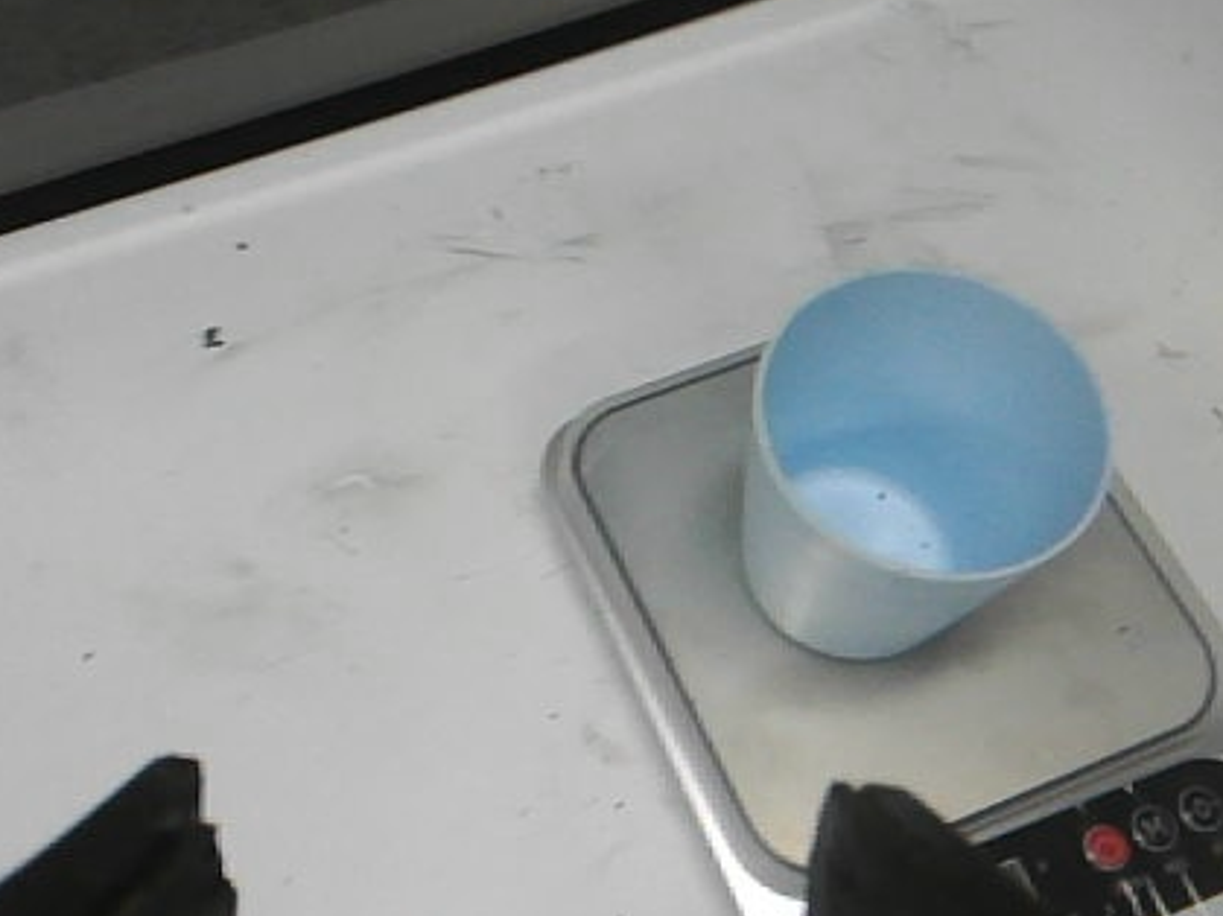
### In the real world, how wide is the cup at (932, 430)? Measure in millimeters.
87 millimeters

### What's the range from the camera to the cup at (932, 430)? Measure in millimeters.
353 millimeters

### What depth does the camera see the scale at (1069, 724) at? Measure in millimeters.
365 millimeters

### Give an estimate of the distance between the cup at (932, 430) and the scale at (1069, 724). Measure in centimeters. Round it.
8 centimeters

